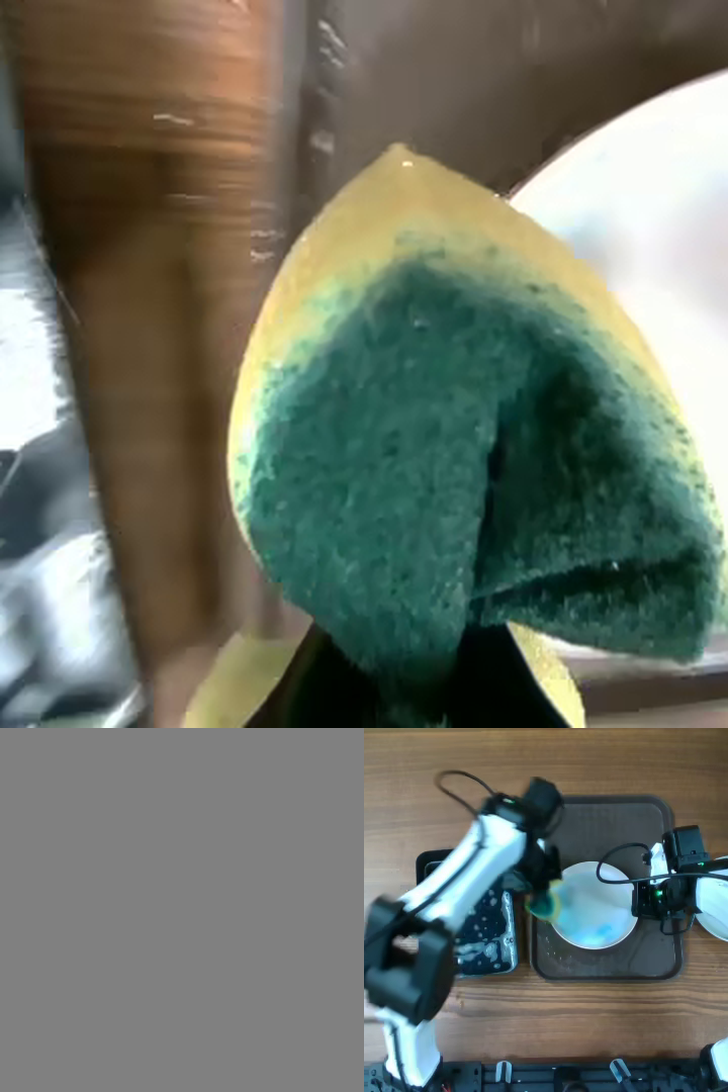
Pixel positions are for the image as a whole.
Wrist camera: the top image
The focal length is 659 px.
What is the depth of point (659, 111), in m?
0.16
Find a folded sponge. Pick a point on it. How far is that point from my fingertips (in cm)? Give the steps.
Where the fingertips would meet: pixel (407, 597), depth ~ 9.5 cm
Folded sponge: pixel (474, 486), depth ~ 6.5 cm
Ahead = object depth - fingertip depth = 6.5 - 9.5 = -3.0 cm
Right of the fingertips ~ 0.7 cm
Down from the fingertips ~ -2.2 cm
Total distance = sqrt(ahead**2 + right**2 + down**2) = sqrt((-3.0)**2 + 0.7**2 + (-2.2)**2) = 3.8 cm
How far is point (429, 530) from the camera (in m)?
0.07
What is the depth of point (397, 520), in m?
0.06
